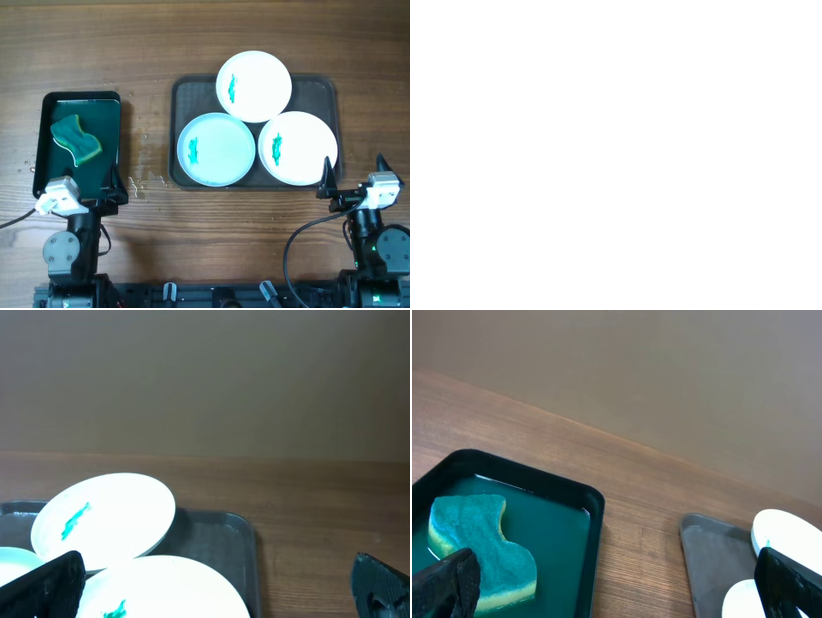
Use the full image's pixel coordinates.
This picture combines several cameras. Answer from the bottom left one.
### Out of point column 275, row 360 and the tray located at column 216, row 534, which one is the farther away? Use a full sentence.
Between point column 275, row 360 and the tray located at column 216, row 534, the object deeper in the scene is point column 275, row 360.

### Out of point column 18, row 432 and the back plate located at column 105, row 518, which one is the farther away? Use a full sentence.
Between point column 18, row 432 and the back plate located at column 105, row 518, the object deeper in the scene is point column 18, row 432.

### Depth to point column 102, row 460, please. Use a full sentence.
The camera's distance to point column 102, row 460 comes out to 61.4 centimetres.

### Estimate the camera's range to point column 125, row 433. Use a full sentence.
The camera sees point column 125, row 433 at a depth of 62.8 centimetres.

### Roughly how far is point column 178, row 383 from the back plate located at column 105, row 518 in the actual scene? Use a full sentence.
The back plate located at column 105, row 518 lies at a distance from point column 178, row 383 of about 30.3 centimetres.

### How far is the tray located at column 216, row 534 located from point column 18, row 432? Use a full sentence.
A string stretched from the tray located at column 216, row 534 to point column 18, row 432 would measure 54.2 centimetres.

### does the camera sit more than 100 centimetres from point column 178, row 383
Return a boolean.
false

